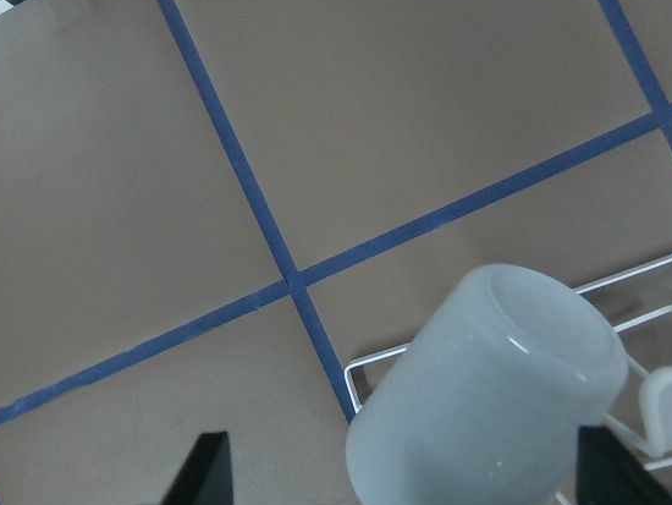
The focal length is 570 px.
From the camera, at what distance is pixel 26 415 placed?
0.370 m

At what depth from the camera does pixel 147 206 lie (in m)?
0.359

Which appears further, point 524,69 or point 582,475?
point 524,69

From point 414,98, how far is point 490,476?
0.742 feet

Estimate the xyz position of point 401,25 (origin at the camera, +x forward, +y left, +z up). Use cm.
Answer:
(33.6, -3.9, 13.6)

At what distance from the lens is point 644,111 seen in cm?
31.7

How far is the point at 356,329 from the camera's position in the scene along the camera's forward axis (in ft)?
1.118

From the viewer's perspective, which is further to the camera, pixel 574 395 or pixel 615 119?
pixel 615 119

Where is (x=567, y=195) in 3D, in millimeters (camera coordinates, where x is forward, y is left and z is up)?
(323, -134, 33)

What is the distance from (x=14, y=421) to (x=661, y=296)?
0.402 m

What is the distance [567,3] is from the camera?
1.058 feet

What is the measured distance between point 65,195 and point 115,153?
42 millimetres

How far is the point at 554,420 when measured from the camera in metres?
0.179

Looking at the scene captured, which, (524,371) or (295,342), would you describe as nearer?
(524,371)

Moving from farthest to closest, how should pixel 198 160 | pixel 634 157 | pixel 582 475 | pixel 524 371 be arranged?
pixel 198 160 → pixel 634 157 → pixel 524 371 → pixel 582 475

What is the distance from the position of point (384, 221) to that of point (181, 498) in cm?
24.0

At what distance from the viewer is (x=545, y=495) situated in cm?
18.3

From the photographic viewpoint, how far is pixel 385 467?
0.615 feet

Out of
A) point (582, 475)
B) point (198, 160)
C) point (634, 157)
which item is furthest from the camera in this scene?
point (198, 160)

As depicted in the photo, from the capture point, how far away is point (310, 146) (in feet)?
1.129

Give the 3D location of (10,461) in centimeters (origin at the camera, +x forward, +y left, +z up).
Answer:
(37.2, 20.7, -13.3)

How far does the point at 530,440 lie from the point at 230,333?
21.5cm

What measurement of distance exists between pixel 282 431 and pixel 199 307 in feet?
0.297
